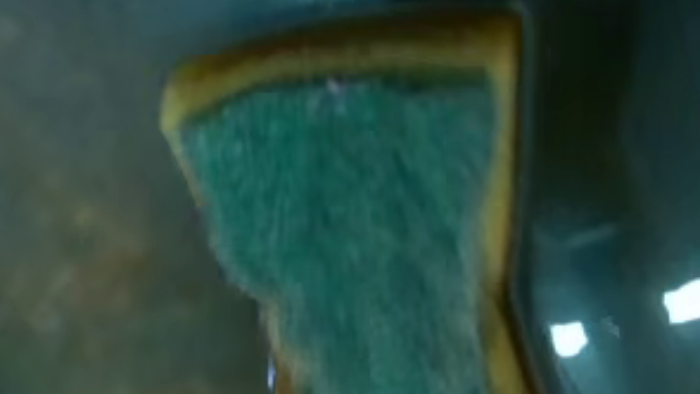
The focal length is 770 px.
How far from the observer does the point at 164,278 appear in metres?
0.151

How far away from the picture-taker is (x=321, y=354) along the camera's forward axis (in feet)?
0.407

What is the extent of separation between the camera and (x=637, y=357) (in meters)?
0.147

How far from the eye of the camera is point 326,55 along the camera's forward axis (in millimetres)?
112

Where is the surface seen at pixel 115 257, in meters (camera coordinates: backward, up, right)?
(-0.150, -0.012, -0.045)

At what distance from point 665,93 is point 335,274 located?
6.2 cm

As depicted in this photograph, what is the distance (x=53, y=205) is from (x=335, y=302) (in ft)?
0.204

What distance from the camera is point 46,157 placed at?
0.143 meters

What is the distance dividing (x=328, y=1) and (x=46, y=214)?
68 mm

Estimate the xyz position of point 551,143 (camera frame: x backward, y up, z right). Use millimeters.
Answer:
(-132, 9, 35)

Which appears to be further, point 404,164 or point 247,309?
point 247,309

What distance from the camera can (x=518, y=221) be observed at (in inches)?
5.44

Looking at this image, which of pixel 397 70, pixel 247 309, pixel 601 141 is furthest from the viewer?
pixel 247 309

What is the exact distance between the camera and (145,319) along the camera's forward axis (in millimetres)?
155

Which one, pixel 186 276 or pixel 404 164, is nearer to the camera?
pixel 404 164

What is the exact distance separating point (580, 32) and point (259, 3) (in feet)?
0.170

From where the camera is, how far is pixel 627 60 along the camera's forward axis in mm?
125
